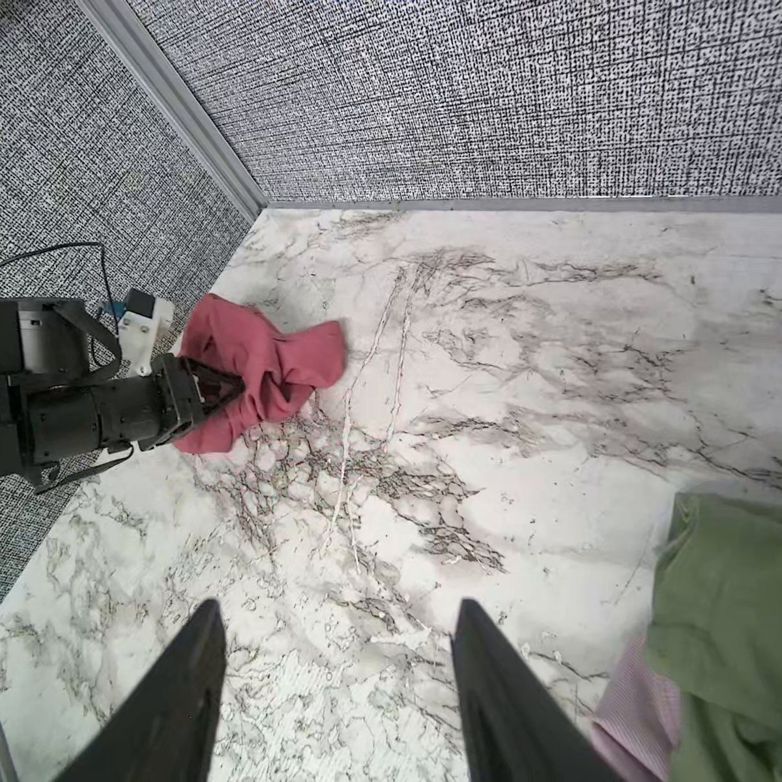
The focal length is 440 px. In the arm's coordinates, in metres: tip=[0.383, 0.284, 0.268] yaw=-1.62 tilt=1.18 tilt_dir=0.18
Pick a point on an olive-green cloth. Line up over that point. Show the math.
Olive-green cloth: at (773, 582)
Going straight down, the gripper lands at: (530, 694)
Error right in the picture ≈ 0.125 m
Error up in the picture ≈ 0.032 m
Picture right, in the arm's axes = (cos(yaw), sin(yaw)) = (cos(-1.62), sin(-1.62)) = (-0.049, -0.999)
Picture up, in the arm's axes = (-sin(yaw), cos(yaw)) = (0.999, -0.049)
Move = error right × picture right + error up × picture up = 0.125 × (-0.049, -0.999) + 0.032 × (0.999, -0.049) = (0.026, -0.126) m
New position = tip + move = (0.383, 0.284) + (0.026, -0.126) = (0.409, 0.158) m
Length of the move = √(0.026² + (-0.126)²) = 0.129 m
Already lined up (within 0.02 m)? 0.129 ≥ 0.02, so no
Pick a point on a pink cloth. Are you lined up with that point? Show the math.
Pink cloth: at (287, 365)
Going straight down, the gripper lands at: (530, 694)
Error right in the picture ≈ -0.167 m
Error up in the picture ≈ 0.272 m
Picture right, in the arm's axes = (cos(yaw), sin(yaw)) = (cos(-1.62), sin(-1.62)) = (-0.049, -0.999)
Picture up, in the arm's axes = (-sin(yaw), cos(yaw)) = (0.999, -0.049)
Move = error right × picture right + error up × picture up = -0.167 × (-0.049, -0.999) + 0.272 × (0.999, -0.049) = (0.280, 0.154) m
New position = tip + move = (0.383, 0.284) + (0.280, 0.154) = (0.663, 0.438) m
Length of the move = √(0.280² + 0.154²) = 0.320 m
Lined up (within 0.02 m)? 0.320 ≥ 0.02, so no
